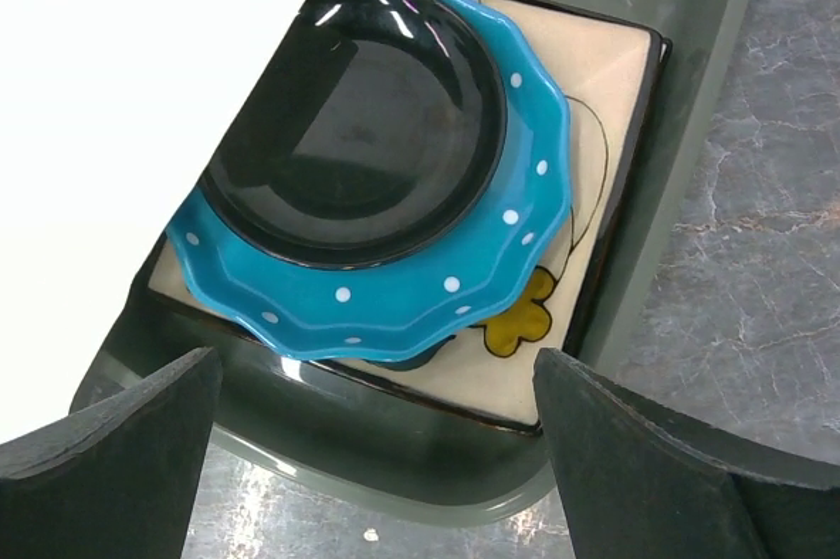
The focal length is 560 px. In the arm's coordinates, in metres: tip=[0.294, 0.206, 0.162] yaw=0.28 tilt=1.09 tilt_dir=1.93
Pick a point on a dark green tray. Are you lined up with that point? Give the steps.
Dark green tray: pixel (378, 450)
Where the gripper would land if it went straight down: (413, 381)
Error right in the image ≈ -0.020 m
Error up in the image ≈ -0.033 m
Image right, in the arm's axes = (cos(yaw), sin(yaw)) = (cos(0.28), sin(0.28)) = (0.961, 0.276)
Image up, in the arm's axes = (-sin(yaw), cos(yaw)) = (-0.276, 0.961)
Move = error right × image right + error up × image up = -0.020 × (0.961, 0.276) + (-0.033) × (-0.276, 0.961) = (-0.010, -0.037) m
Target = tip + move = (0.294, 0.206) + (-0.010, -0.037) = (0.284, 0.169) m
Length of the move = √((-0.010)² + (-0.037)²) = 0.038 m
Lined up (within 0.02 m)? 0.038 ≥ 0.02, so no
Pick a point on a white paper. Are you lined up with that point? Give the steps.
White paper: pixel (97, 67)
Where the gripper would land if it went straight down: (413, 381)
Error right in the image ≈ -0.166 m
Error up in the image ≈ 0.166 m
Image right, in the arm's axes = (cos(yaw), sin(yaw)) = (cos(0.28), sin(0.28)) = (0.961, 0.276)
Image up, in the arm's axes = (-sin(yaw), cos(yaw)) = (-0.276, 0.961)
Move = error right × image right + error up × image up = -0.166 × (0.961, 0.276) + 0.166 × (-0.276, 0.961) = (-0.205, 0.114) m
Target = tip + move = (0.294, 0.206) + (-0.205, 0.114) = (0.089, 0.320) m
Length of the move = √((-0.205)² + 0.114²) = 0.235 m
Lined up (within 0.02 m)? 0.235 ≥ 0.02, so no
